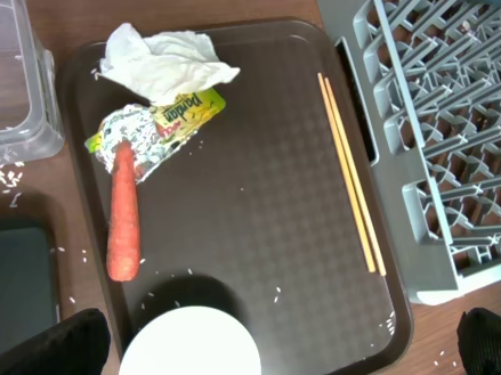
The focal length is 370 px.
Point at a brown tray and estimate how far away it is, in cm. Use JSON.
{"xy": [283, 197], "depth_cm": 40.7}
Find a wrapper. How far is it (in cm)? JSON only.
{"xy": [163, 122], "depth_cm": 37.2}
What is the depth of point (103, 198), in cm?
36.1
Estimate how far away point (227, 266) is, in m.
0.382
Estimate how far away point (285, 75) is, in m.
0.427
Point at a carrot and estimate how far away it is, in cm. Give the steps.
Pixel: (123, 214)
Edge pixels: (123, 141), (123, 280)
Size in pixels = 280 − 141 = 139 px
True size ≈ 13.2 cm
Depth = focal length × true size ÷ size in pixels = 370 × 13.2 ÷ 139 = 35.1 cm
